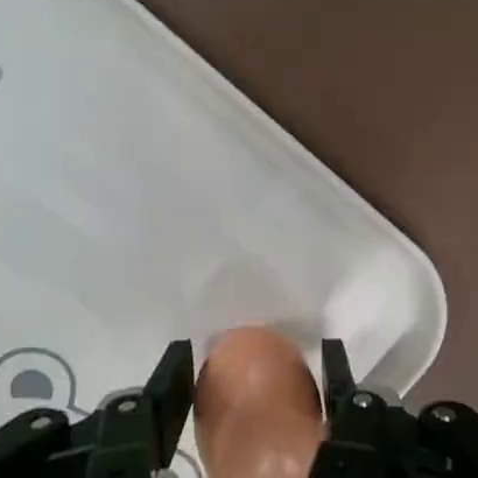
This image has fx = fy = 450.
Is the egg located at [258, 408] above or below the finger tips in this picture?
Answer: below
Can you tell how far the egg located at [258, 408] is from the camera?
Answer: 5.1 inches
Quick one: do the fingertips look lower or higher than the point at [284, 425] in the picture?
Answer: higher
